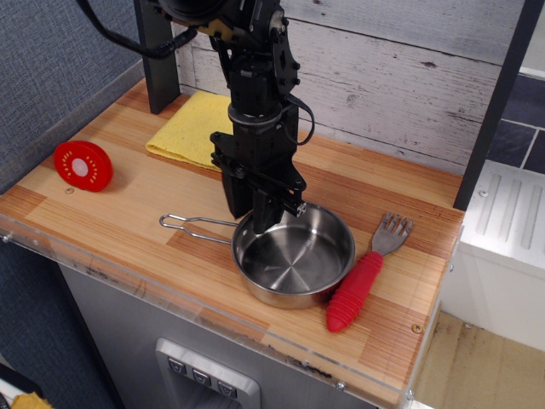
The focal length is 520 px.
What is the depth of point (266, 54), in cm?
37.2
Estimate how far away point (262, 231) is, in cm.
43.0
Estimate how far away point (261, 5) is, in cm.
31.4
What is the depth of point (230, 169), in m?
0.425
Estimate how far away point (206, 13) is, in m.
0.269
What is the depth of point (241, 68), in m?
0.354
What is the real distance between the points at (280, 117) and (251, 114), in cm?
2.6
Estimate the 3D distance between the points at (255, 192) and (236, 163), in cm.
3.6
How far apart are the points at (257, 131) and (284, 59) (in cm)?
5.5
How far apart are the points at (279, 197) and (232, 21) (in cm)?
14.5
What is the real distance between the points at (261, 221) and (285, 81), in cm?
11.6
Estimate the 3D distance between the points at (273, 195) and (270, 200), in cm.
0.5
